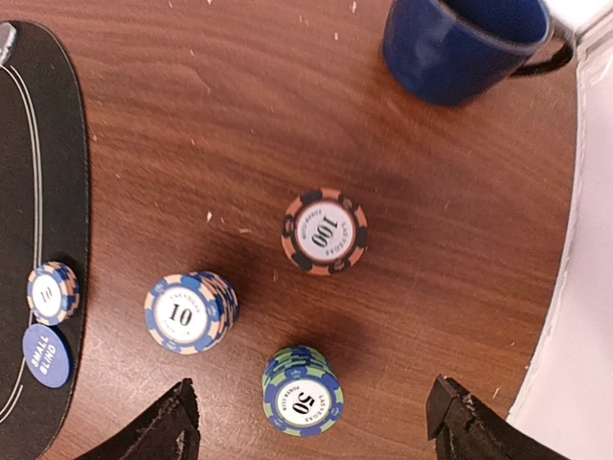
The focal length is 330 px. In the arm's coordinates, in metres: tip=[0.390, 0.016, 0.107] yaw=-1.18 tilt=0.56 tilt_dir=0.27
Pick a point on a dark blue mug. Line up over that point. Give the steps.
Dark blue mug: at (450, 50)
Where the gripper would land: (306, 353)
Error right in the image ≈ 0.073 m
Error up in the image ≈ 0.147 m
Image right, in the arm's axes = (cos(yaw), sin(yaw)) = (cos(-1.18), sin(-1.18)) = (0.381, -0.925)
Image up, in the arm's axes = (-sin(yaw), cos(yaw)) = (0.925, 0.381)
Move = error right * image right + error up * image up = 0.073 * (0.381, -0.925) + 0.147 * (0.925, 0.381) = (0.164, -0.012) m
New position = tip + move = (0.390, 0.016) + (0.164, -0.012) = (0.554, 0.004) m
Distance to move = sqrt(0.164^2 + (-0.012)^2) = 0.164 m
Lined up already (within 0.02 m)? 0.164 >= 0.02, so no
